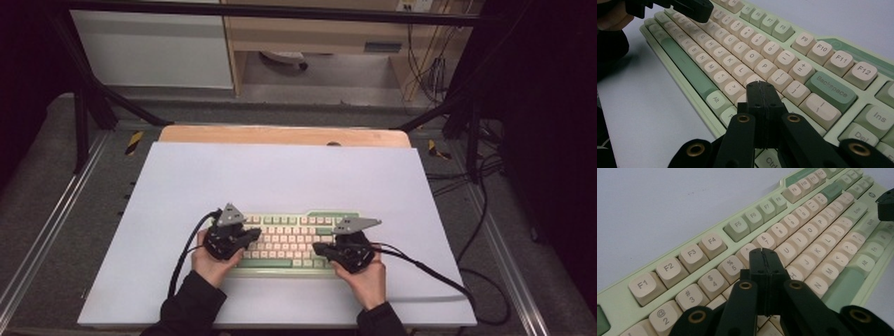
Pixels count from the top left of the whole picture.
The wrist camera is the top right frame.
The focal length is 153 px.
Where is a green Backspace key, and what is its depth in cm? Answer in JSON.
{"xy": [831, 91], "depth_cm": 12.0}
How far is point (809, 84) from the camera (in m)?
0.130
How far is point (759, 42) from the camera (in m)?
0.161
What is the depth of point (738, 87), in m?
0.143
